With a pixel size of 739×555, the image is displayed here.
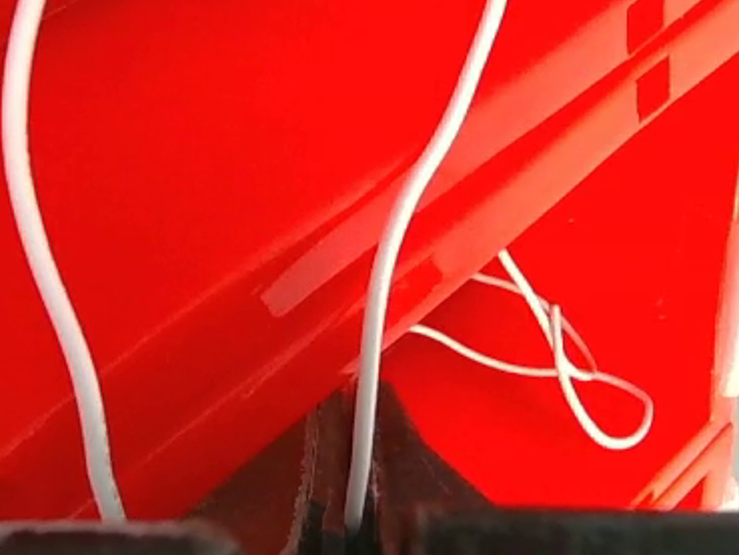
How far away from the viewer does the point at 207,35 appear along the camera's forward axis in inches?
4.56

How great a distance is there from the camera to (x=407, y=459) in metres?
0.10

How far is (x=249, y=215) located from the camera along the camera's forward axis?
0.301 feet

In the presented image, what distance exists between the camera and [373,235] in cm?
9.2

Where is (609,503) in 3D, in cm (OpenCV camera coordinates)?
(5.5, 5.2, 17.9)

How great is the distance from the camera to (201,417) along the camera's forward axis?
0.09 metres

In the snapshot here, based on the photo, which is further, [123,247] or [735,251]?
[735,251]

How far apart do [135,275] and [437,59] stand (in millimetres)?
47

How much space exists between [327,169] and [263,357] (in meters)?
0.02

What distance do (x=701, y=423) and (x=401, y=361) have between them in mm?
76

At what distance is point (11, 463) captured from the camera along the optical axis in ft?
0.26

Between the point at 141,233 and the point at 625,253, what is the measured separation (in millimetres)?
109

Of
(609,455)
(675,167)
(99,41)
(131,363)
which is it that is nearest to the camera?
(131,363)

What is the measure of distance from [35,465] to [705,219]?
0.12 meters

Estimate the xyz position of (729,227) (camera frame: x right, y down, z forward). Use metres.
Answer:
(0.064, -0.009, 0.140)

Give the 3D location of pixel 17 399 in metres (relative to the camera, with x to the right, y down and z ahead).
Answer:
(-0.038, 0.013, 0.083)

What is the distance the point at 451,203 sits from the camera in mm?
94

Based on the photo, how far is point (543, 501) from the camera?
0.600ft

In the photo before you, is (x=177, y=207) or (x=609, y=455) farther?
(x=609, y=455)

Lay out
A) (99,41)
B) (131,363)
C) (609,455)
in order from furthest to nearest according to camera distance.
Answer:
(609,455)
(99,41)
(131,363)

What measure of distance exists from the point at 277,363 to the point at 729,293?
0.327 feet

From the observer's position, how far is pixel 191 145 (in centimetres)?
10.1

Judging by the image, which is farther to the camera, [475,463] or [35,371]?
[475,463]
